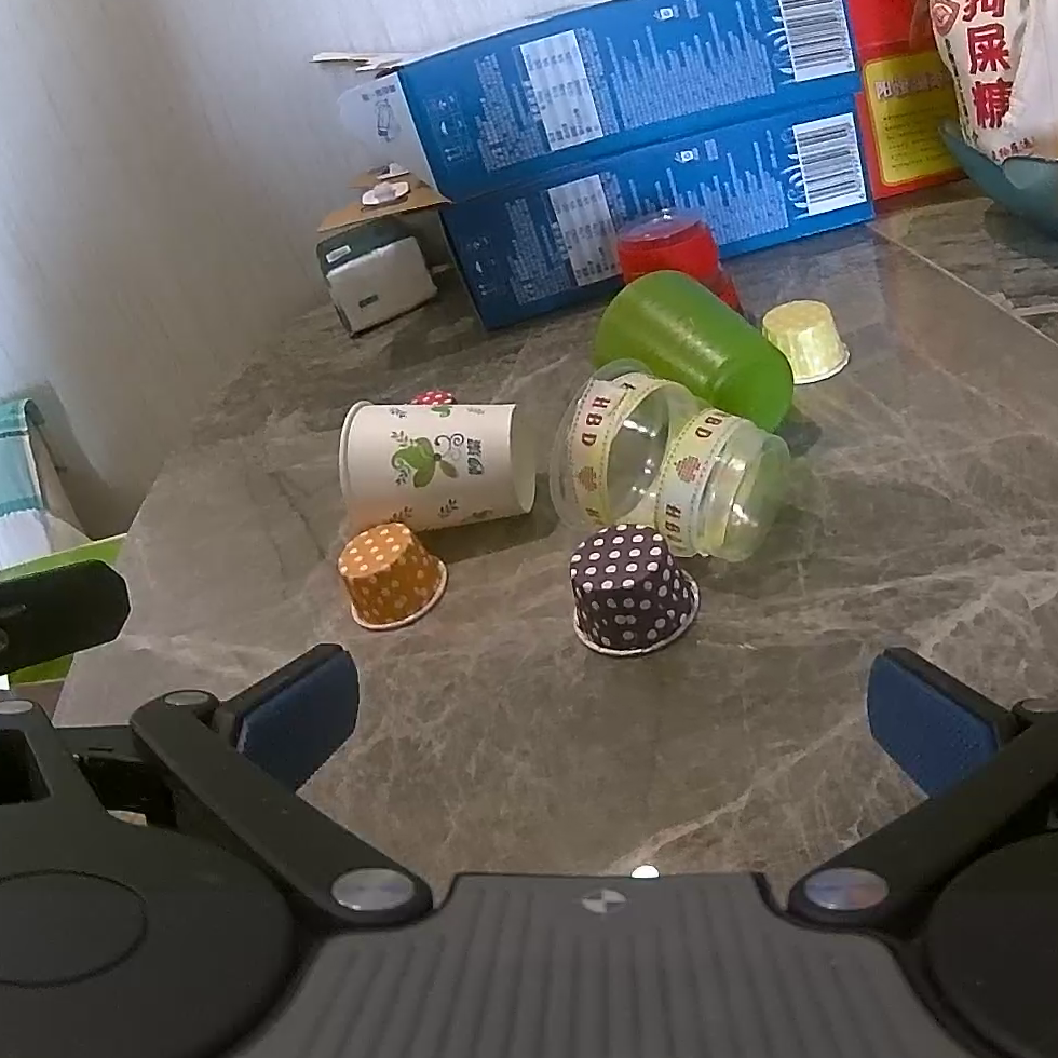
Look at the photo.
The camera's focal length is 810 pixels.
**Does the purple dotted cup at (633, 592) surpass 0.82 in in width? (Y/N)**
Y

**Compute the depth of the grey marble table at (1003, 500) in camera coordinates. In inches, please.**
12 in

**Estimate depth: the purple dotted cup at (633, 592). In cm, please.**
29 cm

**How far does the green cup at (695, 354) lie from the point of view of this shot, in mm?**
353 mm

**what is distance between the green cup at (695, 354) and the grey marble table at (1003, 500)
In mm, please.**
147 mm

